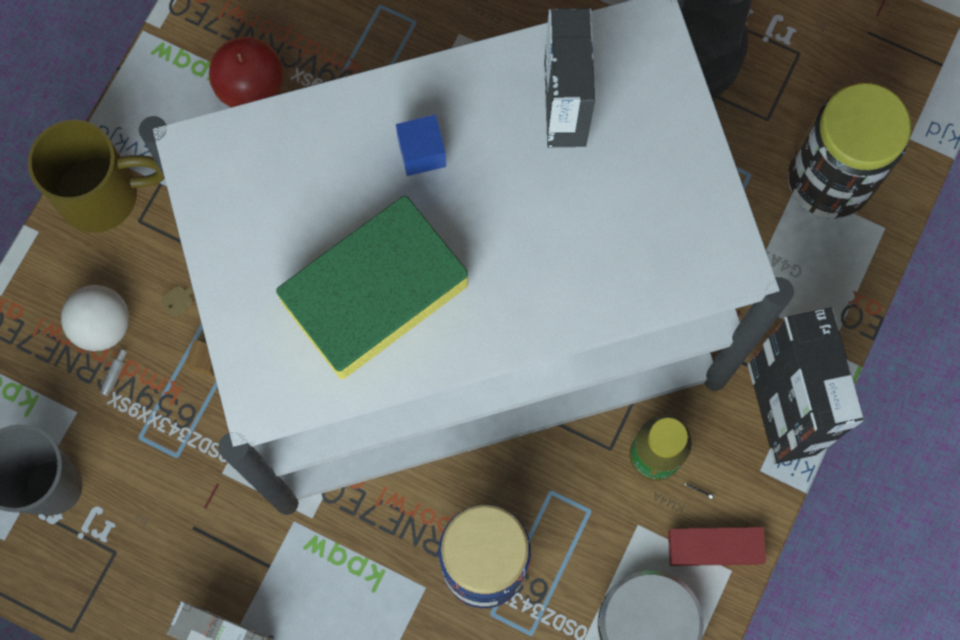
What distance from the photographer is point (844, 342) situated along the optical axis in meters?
1.322

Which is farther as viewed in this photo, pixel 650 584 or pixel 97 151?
pixel 97 151

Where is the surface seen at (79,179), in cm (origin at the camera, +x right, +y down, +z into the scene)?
(-36.0, -12.6, 135.5)

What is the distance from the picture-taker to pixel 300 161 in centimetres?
105.5

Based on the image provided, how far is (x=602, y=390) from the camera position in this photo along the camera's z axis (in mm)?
1296

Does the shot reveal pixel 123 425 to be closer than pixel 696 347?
No

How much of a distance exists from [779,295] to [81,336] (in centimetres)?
59.6

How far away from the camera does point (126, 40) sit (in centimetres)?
226.1

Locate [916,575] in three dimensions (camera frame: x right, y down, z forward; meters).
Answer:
(0.598, 0.350, 2.064)

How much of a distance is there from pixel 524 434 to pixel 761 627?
88.2 centimetres

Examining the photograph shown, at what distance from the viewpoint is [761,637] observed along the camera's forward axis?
204.4 centimetres

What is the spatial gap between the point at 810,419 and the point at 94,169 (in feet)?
2.198

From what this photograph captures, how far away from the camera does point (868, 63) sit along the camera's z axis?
138.8 centimetres

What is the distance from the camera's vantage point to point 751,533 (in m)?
1.262

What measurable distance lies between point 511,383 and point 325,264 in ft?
0.709

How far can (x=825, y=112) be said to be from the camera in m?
1.230

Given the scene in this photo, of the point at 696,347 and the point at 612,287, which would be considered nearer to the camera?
the point at 612,287

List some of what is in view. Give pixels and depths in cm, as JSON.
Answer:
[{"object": "bottle", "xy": [660, 448], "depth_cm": 120.5}, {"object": "sponge", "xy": [373, 287], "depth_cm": 100.0}]
